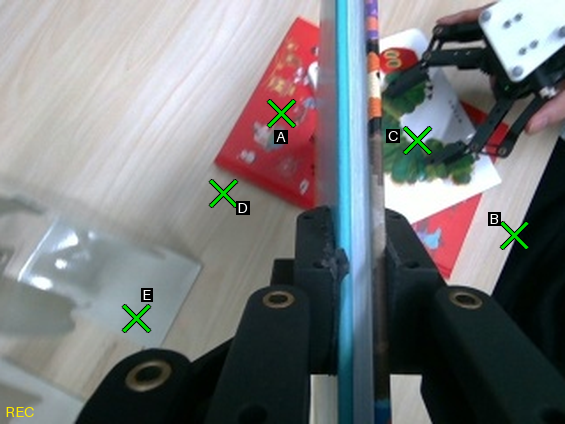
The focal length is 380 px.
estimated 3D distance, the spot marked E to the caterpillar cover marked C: 302 mm
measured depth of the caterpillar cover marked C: 355 mm
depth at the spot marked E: 345 mm
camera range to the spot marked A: 370 mm
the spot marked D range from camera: 367 mm
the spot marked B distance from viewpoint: 368 mm
